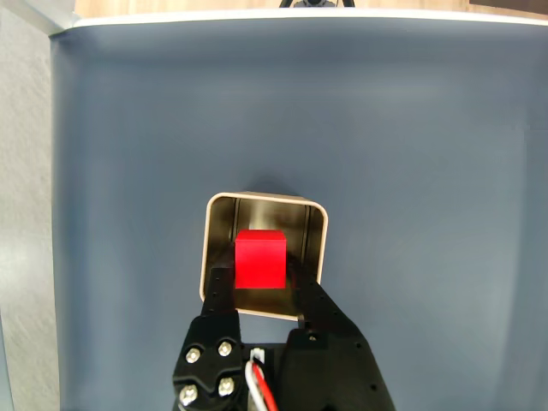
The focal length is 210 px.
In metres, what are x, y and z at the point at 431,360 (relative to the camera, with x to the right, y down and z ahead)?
(0.150, 0.141, 0.190)

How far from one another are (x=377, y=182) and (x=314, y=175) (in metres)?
0.054

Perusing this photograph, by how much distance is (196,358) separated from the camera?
0.249ft

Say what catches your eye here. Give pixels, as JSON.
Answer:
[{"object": "red cube", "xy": [259, 258]}, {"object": "open container", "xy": [213, 225]}]

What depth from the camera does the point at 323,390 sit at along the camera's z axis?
0.067 meters

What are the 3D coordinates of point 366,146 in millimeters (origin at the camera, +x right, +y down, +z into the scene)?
(86, -51, 182)

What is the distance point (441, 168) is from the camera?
0.179 meters

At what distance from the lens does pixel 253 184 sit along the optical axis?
19.0cm

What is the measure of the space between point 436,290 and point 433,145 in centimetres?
12.6

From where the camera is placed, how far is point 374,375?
0.231 ft

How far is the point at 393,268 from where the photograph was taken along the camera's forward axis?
188mm

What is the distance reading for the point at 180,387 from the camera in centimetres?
7.0

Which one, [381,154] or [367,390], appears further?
[381,154]

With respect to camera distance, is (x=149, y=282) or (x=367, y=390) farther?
(x=149, y=282)

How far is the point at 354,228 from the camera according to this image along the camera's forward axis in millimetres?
188

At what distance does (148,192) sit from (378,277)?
226 mm

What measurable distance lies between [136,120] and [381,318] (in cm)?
29.0

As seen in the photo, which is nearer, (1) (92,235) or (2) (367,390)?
(2) (367,390)
